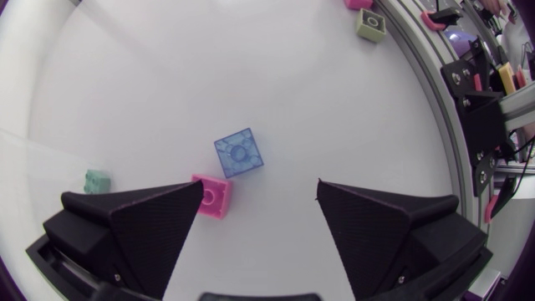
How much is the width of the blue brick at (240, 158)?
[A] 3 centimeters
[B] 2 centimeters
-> [A]
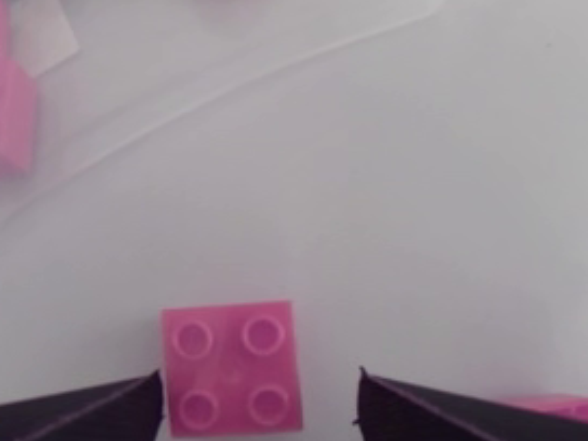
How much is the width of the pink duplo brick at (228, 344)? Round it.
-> 3 centimeters
